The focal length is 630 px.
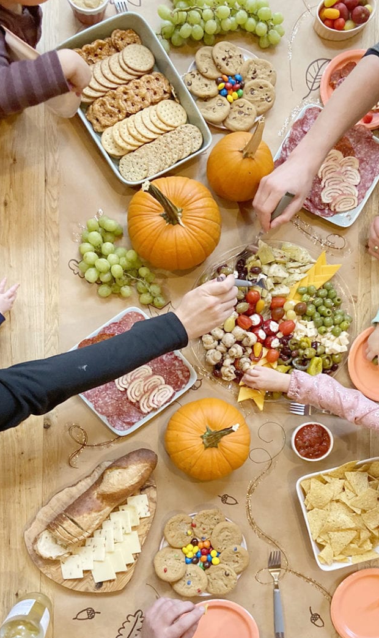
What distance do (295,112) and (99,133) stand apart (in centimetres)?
65

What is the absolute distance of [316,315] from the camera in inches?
78.1

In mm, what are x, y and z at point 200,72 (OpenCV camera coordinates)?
(35, -807, 2067)

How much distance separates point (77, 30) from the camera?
210 centimetres

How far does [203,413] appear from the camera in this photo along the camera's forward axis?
1.87m

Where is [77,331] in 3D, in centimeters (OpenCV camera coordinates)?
(-36, 4, 202)

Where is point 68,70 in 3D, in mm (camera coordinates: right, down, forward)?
(-335, -690, 1756)

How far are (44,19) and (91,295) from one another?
92cm

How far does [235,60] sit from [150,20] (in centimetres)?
32

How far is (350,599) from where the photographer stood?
77.2 inches

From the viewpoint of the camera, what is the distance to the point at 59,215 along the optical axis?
6.73 ft

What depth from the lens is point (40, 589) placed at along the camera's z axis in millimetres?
1919

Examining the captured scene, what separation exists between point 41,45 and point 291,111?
852 mm

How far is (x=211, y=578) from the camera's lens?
1909 mm

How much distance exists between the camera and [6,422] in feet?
5.40

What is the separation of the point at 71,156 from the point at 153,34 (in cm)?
46

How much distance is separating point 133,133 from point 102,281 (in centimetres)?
47

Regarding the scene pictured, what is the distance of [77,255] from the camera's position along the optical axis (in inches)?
80.2
